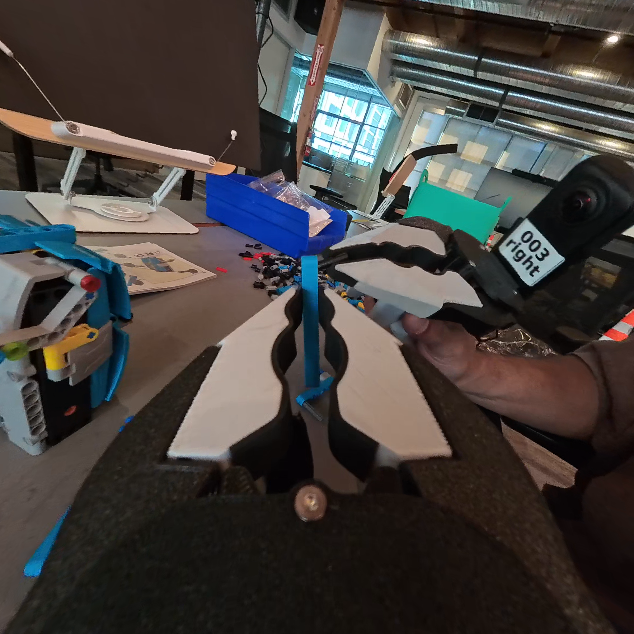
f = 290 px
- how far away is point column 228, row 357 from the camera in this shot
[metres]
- Roughly 0.090 metres from the viewpoint.
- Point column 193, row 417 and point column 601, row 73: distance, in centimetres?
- Just about 615.4 centimetres.
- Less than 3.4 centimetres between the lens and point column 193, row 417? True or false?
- False.
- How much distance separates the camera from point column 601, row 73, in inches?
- Depth: 148.9 inches.
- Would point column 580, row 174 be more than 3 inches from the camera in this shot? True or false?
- True.
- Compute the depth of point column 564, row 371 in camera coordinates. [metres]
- About 0.311 metres from the camera.
